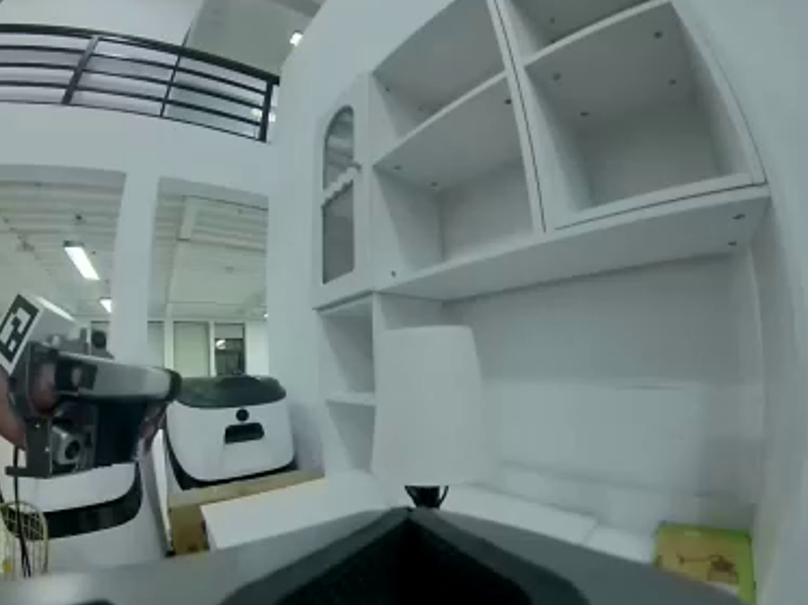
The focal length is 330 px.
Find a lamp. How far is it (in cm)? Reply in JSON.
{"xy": [427, 410], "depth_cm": 34.8}
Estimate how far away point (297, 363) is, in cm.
142.9
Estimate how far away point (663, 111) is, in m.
0.473
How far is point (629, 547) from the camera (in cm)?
46.3
